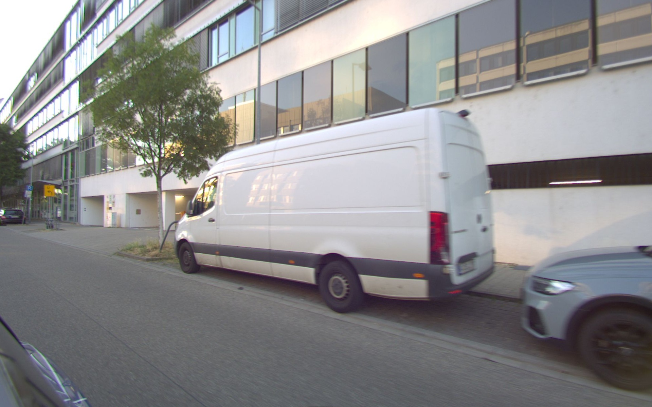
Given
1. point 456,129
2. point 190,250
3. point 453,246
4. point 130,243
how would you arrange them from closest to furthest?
point 453,246, point 456,129, point 190,250, point 130,243

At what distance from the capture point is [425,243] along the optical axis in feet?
12.3

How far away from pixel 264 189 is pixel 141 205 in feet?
72.2

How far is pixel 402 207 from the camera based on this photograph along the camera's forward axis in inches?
156

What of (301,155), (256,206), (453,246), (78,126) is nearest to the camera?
(453,246)

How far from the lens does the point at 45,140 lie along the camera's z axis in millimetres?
39272

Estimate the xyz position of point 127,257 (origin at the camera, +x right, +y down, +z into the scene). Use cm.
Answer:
(-564, 158, 989)

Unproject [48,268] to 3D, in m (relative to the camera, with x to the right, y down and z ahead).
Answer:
(-6.83, 1.61, 8.47)

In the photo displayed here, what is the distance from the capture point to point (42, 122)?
41329 mm

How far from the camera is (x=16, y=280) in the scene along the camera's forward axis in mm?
7138

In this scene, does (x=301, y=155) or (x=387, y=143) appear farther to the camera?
(x=301, y=155)

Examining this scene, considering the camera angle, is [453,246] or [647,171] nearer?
[453,246]

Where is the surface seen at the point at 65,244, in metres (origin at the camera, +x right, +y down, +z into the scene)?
(-10.60, 1.71, 14.04)

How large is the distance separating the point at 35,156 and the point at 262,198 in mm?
43262

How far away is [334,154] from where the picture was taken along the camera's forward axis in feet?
15.5

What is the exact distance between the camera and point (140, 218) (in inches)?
950

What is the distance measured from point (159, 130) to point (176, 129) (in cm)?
44

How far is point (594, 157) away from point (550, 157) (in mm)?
967

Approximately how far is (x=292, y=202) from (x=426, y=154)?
218 centimetres

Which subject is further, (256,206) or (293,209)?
(256,206)

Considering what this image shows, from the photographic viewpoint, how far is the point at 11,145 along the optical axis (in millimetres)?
35168

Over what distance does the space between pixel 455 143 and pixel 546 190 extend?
4928 millimetres

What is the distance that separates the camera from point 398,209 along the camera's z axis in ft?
13.1
